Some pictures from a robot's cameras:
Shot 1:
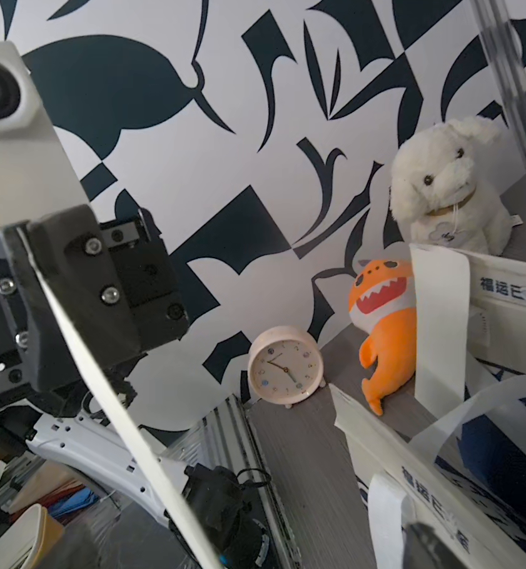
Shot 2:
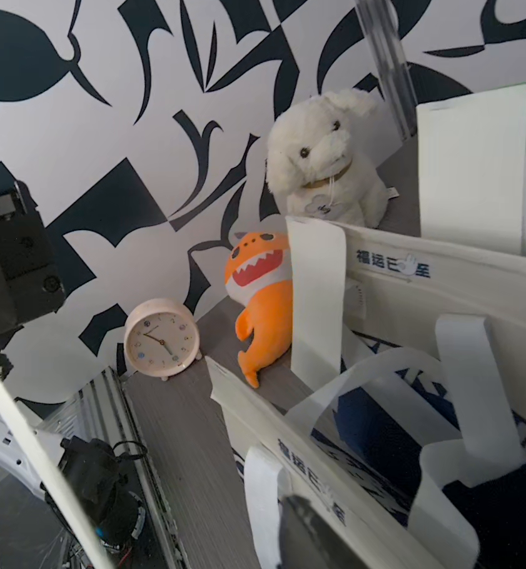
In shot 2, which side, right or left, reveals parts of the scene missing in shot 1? right
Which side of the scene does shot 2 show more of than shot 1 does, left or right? right
